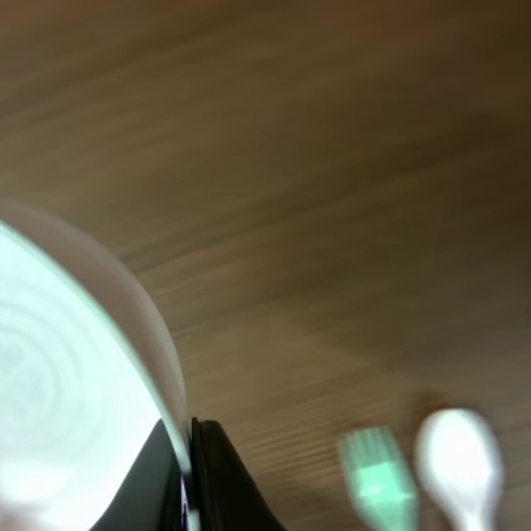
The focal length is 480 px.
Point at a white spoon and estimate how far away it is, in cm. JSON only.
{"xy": [456, 452], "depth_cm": 23.6}
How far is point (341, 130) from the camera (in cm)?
26.2
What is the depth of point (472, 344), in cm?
24.6
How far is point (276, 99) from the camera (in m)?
0.270
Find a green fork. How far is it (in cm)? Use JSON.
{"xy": [376, 477], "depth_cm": 24.6}
